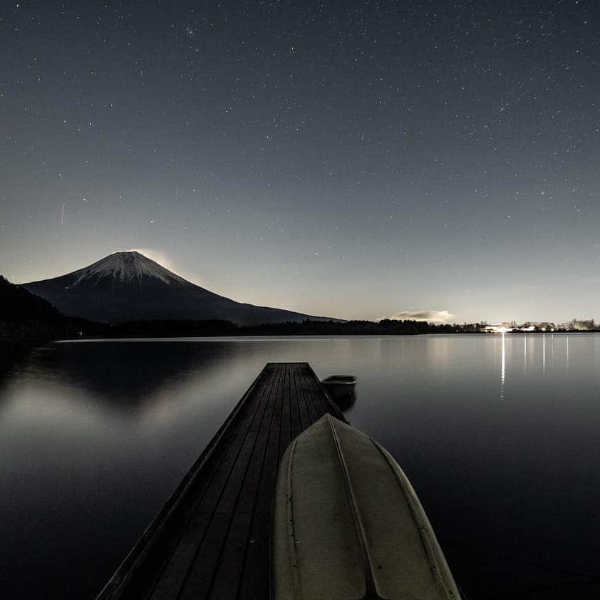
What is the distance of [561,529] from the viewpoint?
7.03 meters

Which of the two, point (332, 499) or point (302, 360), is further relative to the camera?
point (302, 360)

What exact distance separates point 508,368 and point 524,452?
91.7 feet

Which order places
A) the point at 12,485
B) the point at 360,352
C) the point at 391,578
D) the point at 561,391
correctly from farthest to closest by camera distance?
the point at 360,352 > the point at 561,391 > the point at 12,485 > the point at 391,578

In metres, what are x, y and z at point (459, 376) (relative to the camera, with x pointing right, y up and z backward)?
(12.83, -6.32, -30.43)

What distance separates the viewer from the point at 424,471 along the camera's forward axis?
32.8 ft

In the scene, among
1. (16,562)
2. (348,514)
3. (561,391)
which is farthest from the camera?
(561,391)

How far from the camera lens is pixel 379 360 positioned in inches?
1784

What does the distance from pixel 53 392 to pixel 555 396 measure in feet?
99.6

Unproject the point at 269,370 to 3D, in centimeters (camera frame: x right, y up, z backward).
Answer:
(-197, -466, -2383)

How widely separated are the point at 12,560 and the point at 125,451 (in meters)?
6.25

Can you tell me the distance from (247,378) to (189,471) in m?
24.0

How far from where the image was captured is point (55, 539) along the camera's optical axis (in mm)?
6397

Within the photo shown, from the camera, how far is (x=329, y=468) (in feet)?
14.2

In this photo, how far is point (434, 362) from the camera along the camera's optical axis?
42.7 meters

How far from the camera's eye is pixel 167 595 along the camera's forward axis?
136 inches

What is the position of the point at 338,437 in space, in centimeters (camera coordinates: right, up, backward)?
(54, -197, -521)

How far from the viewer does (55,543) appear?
628 cm

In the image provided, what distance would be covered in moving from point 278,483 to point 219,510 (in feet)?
4.26

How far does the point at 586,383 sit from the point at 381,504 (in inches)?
1210

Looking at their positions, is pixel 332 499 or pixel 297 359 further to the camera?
pixel 297 359

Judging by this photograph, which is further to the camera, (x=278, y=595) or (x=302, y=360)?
(x=302, y=360)

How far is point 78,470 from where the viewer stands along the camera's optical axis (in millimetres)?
10041
